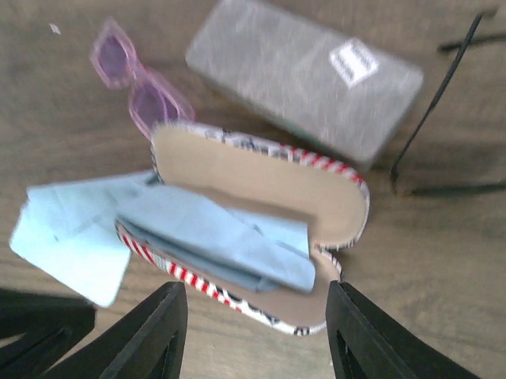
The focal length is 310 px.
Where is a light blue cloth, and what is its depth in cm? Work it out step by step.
Pixel: (248, 249)
Opposite edges: (117, 210), (313, 267)
Span in pixels = sqrt((313 - 117)**2 + (267 - 210)**2) = 204 px
Physical span ~ 14.1 cm
Distance from the camera = focal length * physical span / span in pixels = 310 * 14.1 / 204 = 21.4 cm
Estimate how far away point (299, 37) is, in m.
0.207
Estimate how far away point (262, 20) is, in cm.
21.8
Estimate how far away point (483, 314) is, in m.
0.177
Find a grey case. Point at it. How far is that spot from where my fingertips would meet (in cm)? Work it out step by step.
Where the fingertips would meet: pixel (256, 300), depth ~ 9.5 cm
Grey case: pixel (288, 67), depth ~ 20.5 cm
Forward = object depth - fingertip depth = 20.5 - 9.5 = 11.0 cm
Right of the fingertips ~ 2.3 cm
Down from the fingertips ~ -11.6 cm
Total distance = sqrt(forward**2 + right**2 + down**2) = sqrt(11.0**2 + 2.3**2 + (-11.6)**2) = 16.2 cm
